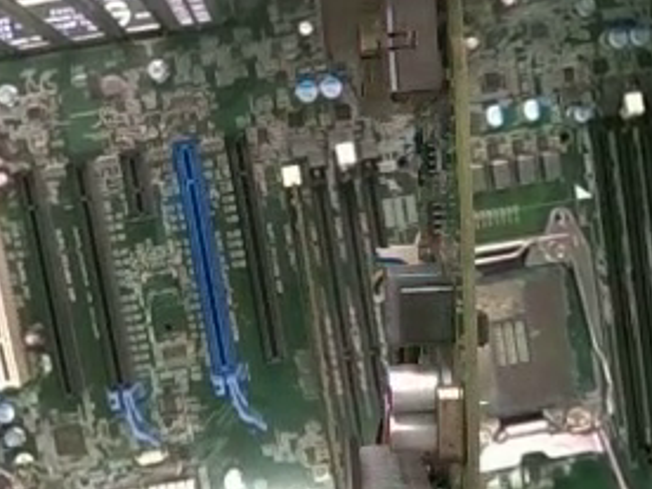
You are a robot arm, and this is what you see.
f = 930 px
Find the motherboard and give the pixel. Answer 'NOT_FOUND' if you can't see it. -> (175, 431)
